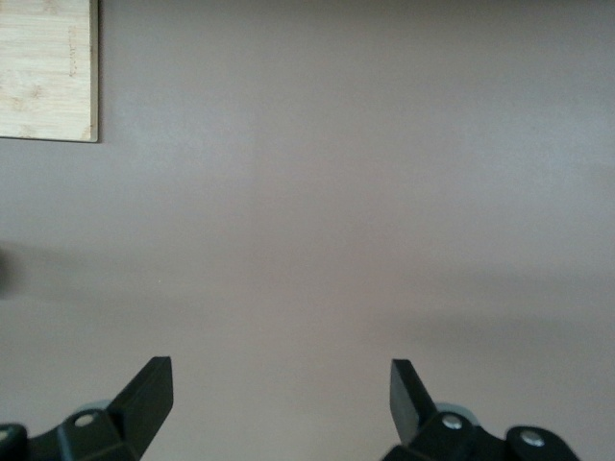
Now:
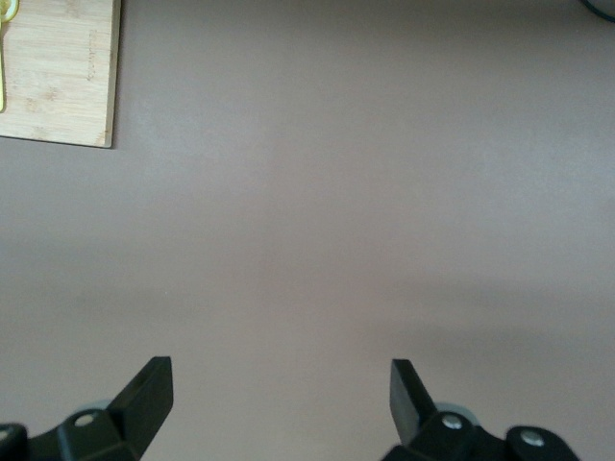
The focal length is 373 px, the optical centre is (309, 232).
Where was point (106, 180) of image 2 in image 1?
[94, 173]
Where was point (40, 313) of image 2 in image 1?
[40, 307]
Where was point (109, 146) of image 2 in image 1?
[95, 140]
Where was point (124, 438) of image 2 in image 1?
on the gripper
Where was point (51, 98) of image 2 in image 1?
[36, 96]
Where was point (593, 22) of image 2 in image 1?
out of view
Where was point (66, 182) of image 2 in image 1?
[57, 178]
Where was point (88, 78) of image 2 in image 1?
[71, 74]
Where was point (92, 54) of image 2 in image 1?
[73, 50]
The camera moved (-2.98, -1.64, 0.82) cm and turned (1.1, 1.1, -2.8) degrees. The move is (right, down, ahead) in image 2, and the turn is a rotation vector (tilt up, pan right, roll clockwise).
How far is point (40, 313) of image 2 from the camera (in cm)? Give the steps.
Same point in image 1: (40, 307)
Lens distortion: small
Without the rotation = (40, 307) rotated by (-1.1, -1.1, 2.8) degrees = (24, 302)
Parallax in x = 24 - 40 = -16 px
Pixels from centre = 24 - 309 = -285 px
Depth = (focal length * move right - pixels from centre * move ahead) / parallax = (373 * (-2.98) - (-285) * 0.82) / (-16) = (-1111.54 - (-233.7)) / (-16) = -877.84 / (-16) = 54.9 cm
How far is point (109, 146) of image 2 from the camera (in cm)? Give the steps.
Same point in image 1: (95, 140)
Lens distortion: small
Without the rotation = (95, 140) rotated by (-1.1, -1.1, 2.8) degrees = (91, 136)
Parallax in x = 91 - 109 = -18 px
Pixels from centre = 91 - 309 = -218 px
Depth = (focal length * move right - pixels from centre * move ahead) / parallax = (373 * (-2.98) - (-218) * 0.82) / (-18) = (-1111.54 - (-178.76)) / (-18) = -932.78 / (-18) = 51.8 cm
